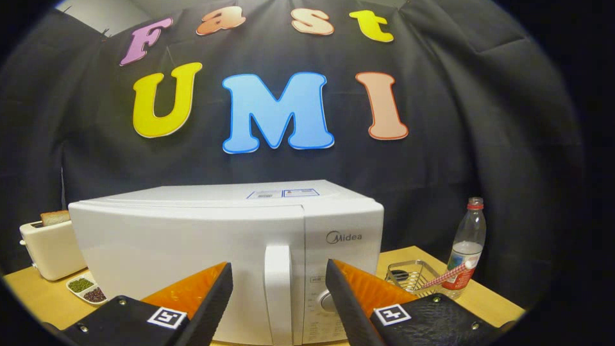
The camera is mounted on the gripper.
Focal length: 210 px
Estimate how far from the lens point <237, 105> is. I need it in millimetres. A rough figure will do. Leave out the unit.
598
In three-dimensional space, how far apart are the vertical door handle at <278, 294> and point <379, 124>, in millimetres? A rough figure will do. Leave out the unit.
641
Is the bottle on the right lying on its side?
No, the bottle is standing upright.
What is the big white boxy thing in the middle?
It is a microwave oven.
Can you tell me which is farther away, the vertical door handle at <278, 294> or point <304, 272>?
point <304, 272>
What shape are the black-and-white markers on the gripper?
Square
